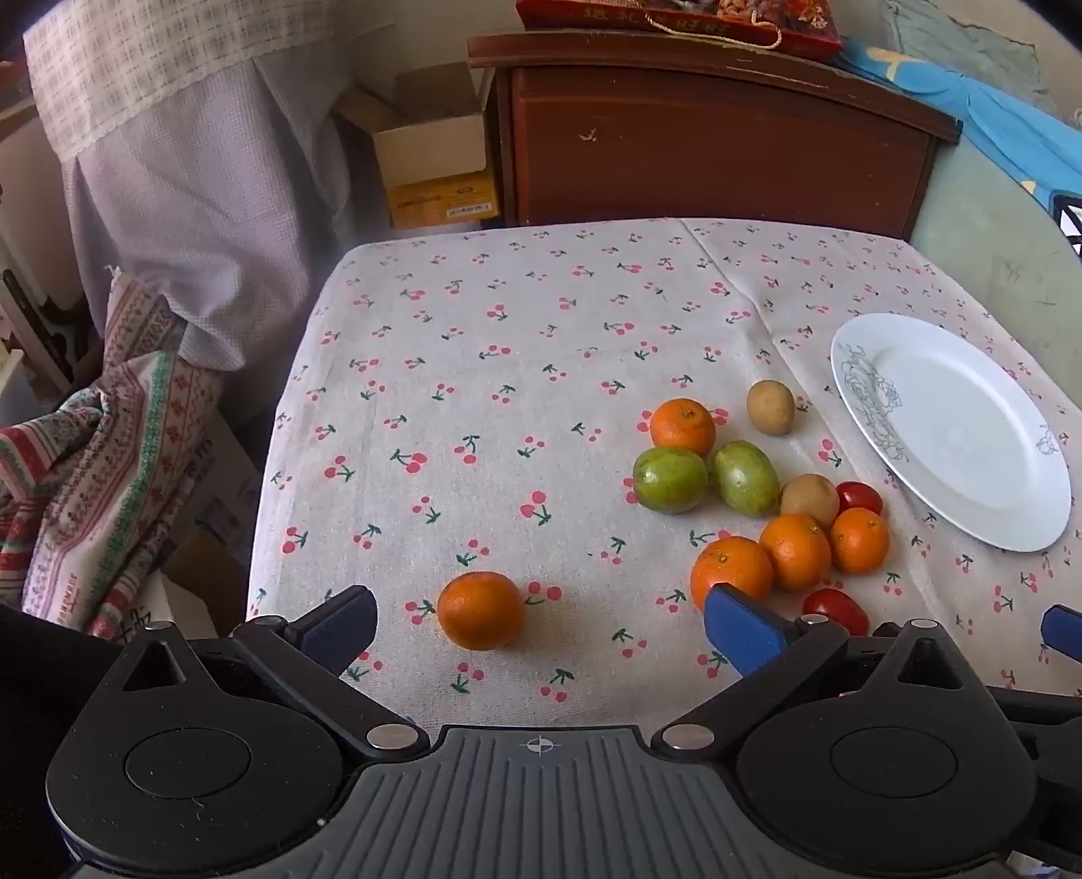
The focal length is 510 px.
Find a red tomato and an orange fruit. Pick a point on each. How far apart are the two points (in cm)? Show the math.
Red tomato: at (836, 602), depth: about 16.9 cm
Orange fruit: at (479, 608), depth: about 16.5 cm
Gap across the image: about 13.7 cm
Depth gap = 16.9 - 16.5 = 0.4 cm
Distance = sqrt(gap across the image^2 + depth gap^2) = sqrt(13.7^2 + 0.4^2) = 13.7 cm
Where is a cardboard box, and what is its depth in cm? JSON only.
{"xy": [437, 175], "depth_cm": 48.9}
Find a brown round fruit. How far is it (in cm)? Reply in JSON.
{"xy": [813, 495], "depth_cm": 19.6}
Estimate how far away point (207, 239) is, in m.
0.39
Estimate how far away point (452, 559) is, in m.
0.21
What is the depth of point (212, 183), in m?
0.36
